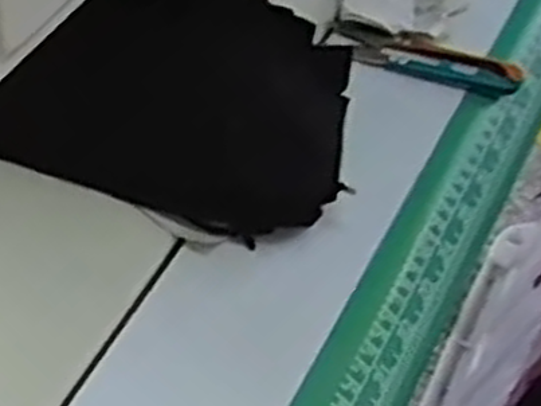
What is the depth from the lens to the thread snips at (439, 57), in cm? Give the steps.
Opposite edges: (329, 32), (523, 82)
Physical size parallel to the image plane ≈ 10.8 cm
Size in pixels = √((523 − 329)² + (82 − 32)²) = 200 px
Focal length ≈ 1000 px
Depth = focal length × physical size / size in pixels = 1000 × 10.8 / 200 = 54.0 cm
